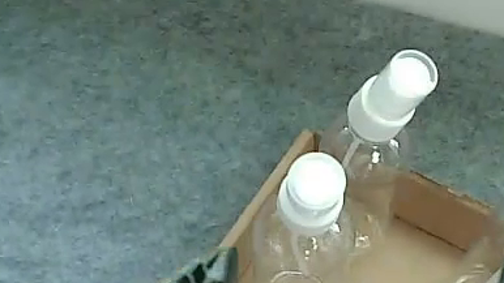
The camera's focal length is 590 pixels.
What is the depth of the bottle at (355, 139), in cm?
25.6
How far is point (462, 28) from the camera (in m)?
0.418
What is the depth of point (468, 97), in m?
0.382
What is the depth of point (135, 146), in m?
0.351
